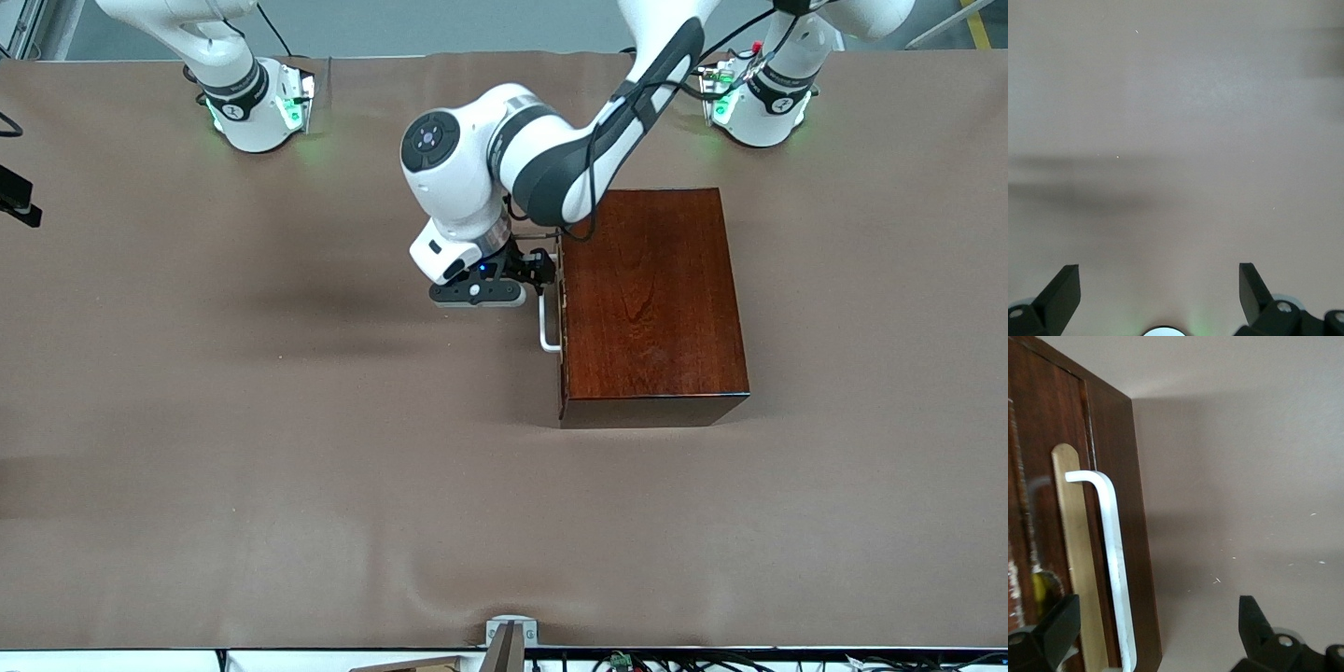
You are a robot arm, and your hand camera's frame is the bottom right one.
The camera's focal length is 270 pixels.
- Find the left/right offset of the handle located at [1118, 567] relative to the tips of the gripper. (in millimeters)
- left 31 millimeters
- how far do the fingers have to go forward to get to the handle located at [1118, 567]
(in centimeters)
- 3.5 centimeters
